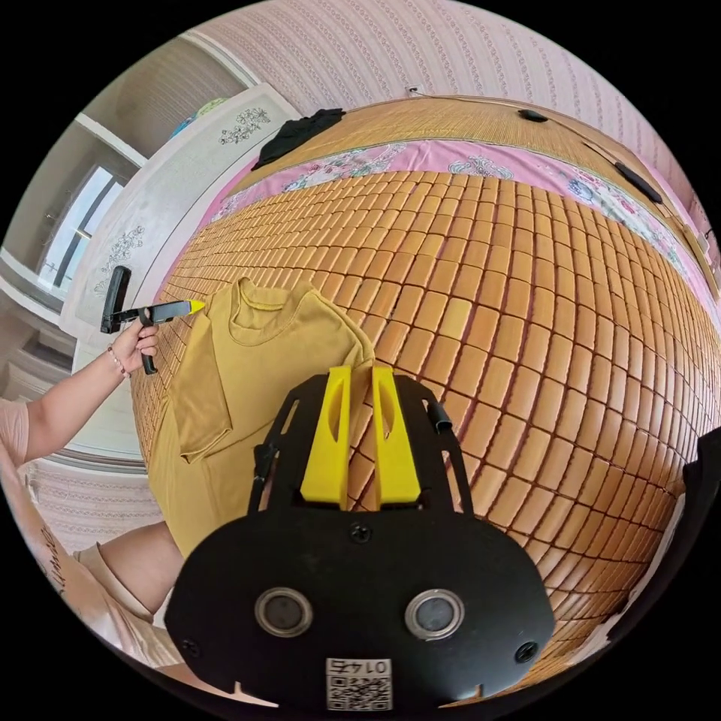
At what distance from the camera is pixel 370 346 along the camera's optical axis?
6.35 inches

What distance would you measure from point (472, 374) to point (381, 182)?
288mm

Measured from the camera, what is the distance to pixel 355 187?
0.809 ft

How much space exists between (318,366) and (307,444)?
0.112m

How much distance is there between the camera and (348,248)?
0.206m

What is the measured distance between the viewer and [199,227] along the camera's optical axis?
624 mm

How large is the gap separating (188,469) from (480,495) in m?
0.356

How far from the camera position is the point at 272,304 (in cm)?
22.4

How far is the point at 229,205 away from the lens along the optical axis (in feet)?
1.775

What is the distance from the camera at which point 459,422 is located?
0.412ft

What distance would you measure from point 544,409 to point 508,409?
2.7cm

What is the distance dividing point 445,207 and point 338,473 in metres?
0.254

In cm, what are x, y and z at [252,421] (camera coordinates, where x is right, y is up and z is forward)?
(-11.3, -5.6, 19.6)

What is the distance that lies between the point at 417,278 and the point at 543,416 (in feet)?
0.465

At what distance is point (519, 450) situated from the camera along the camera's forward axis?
106mm

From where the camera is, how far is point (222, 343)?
0.252 metres

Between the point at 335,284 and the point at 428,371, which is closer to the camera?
the point at 428,371

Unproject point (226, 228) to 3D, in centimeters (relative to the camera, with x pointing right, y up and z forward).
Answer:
(-37.3, 38.1, 43.1)

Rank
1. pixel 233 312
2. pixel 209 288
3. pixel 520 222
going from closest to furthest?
pixel 520 222 < pixel 233 312 < pixel 209 288

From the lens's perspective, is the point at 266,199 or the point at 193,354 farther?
the point at 266,199

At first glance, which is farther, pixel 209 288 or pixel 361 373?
pixel 209 288

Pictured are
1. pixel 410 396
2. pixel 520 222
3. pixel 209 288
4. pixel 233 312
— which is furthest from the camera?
pixel 209 288

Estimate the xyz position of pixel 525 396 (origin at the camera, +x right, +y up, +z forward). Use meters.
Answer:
(0.107, -0.019, 0.113)
